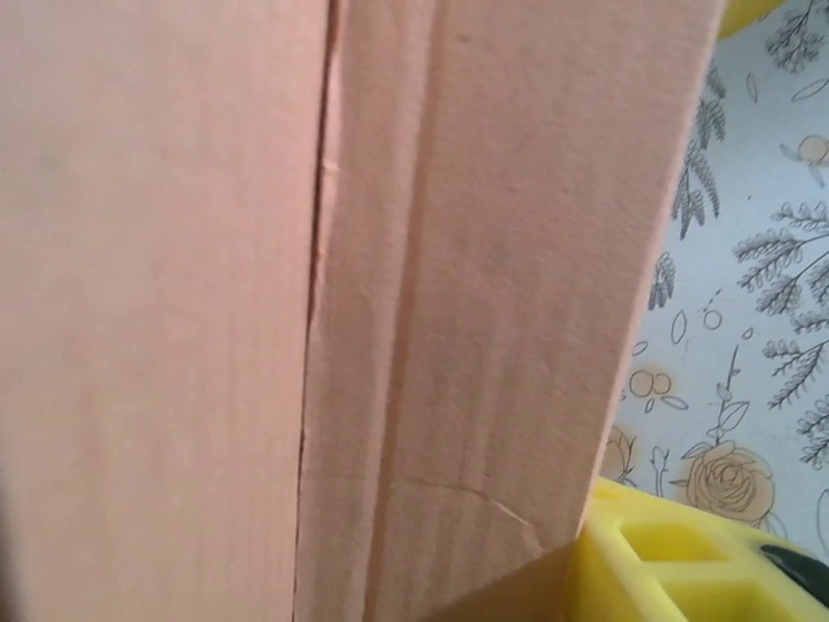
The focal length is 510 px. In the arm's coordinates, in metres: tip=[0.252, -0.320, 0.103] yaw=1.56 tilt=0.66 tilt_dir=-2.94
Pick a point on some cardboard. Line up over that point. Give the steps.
Cardboard: at (389, 298)
Where the gripper would land: (428, 496)
Offset right in the image ≈ 0.002 m
Offset up in the image ≈ 0.029 m
Image right, in the arm's axes = (cos(yaw), sin(yaw)) = (cos(1.56), sin(1.56)) = (0.011, 1.000)
Image up, in the arm's axes = (-sin(yaw), cos(yaw)) = (-1.000, 0.011)
Move = offset right · image right + offset up · image up = 0.002 · (0.011, 1.000) + 0.029 · (-1.000, 0.011) = (-0.029, 0.002) m
Goal = tip + move = (0.252, -0.320) + (-0.029, 0.002) = (0.223, -0.318) m
Length of the move = √((-0.029)² + 0.002²) = 0.029 m
Lined up before moving (within 0.02 m)? 0.029 ≥ 0.02, so no
